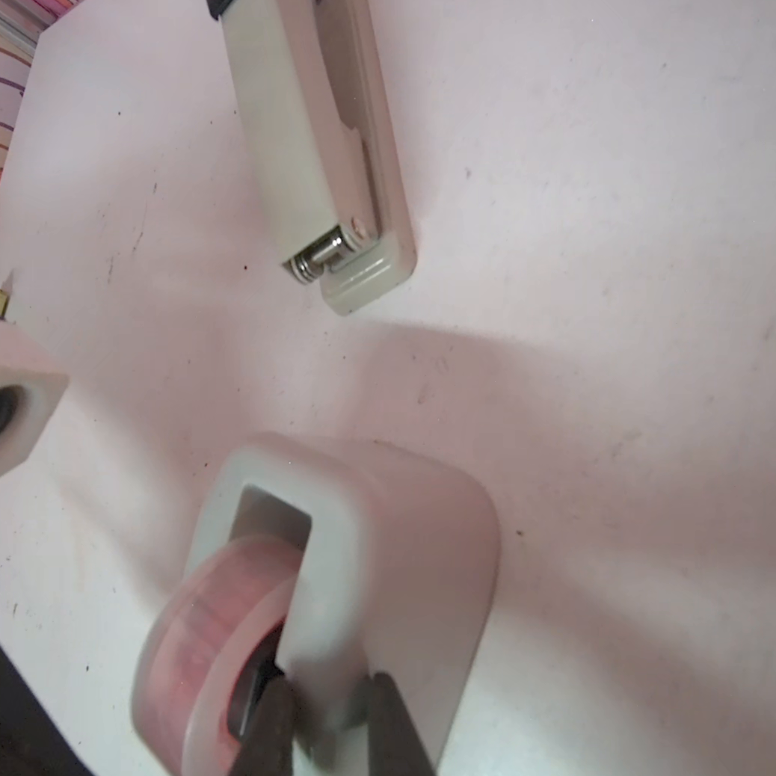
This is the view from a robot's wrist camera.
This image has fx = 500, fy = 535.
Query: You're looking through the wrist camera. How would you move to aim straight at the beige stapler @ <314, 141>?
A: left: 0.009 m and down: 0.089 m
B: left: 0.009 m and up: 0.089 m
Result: B
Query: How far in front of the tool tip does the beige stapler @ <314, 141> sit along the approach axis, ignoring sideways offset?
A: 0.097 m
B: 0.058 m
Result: A
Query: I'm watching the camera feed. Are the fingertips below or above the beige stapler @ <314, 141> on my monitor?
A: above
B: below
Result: B
